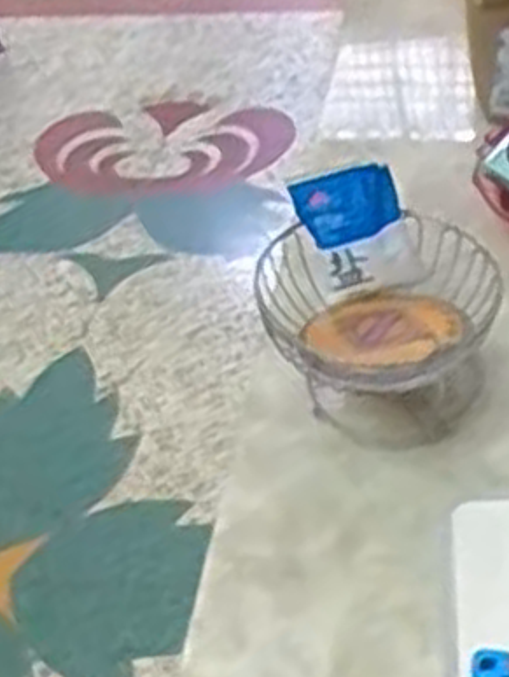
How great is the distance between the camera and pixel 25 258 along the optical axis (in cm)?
235.3

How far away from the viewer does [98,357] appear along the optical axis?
7.020 ft

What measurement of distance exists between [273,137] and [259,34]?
43.7cm

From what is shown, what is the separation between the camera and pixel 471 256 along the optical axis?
1.340 metres

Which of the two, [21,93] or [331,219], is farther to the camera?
[21,93]

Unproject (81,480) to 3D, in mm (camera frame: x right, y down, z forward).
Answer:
(-264, 218, 1966)

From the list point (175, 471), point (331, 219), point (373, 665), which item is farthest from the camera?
point (175, 471)

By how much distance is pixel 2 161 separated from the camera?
2.527m

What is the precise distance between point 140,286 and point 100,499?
47.1 cm

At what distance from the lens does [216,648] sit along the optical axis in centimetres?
118.1

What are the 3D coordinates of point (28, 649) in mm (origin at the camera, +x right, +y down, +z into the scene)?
(-313, 436, 1795)

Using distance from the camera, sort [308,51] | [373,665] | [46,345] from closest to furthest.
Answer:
[373,665]
[46,345]
[308,51]

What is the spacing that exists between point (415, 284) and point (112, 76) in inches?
61.52

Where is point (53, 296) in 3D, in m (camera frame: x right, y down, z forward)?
(-0.354, -0.075, 2.277)

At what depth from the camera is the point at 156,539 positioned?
187.0 cm

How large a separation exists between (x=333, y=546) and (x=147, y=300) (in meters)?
1.073

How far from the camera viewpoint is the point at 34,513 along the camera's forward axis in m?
1.940

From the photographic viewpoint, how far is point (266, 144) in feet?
8.105

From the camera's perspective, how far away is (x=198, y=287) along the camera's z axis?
2227mm

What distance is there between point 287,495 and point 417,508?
5.37 inches

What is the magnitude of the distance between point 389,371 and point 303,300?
276 millimetres

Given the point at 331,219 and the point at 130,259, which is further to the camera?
the point at 130,259

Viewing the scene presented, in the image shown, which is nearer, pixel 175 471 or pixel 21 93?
pixel 175 471
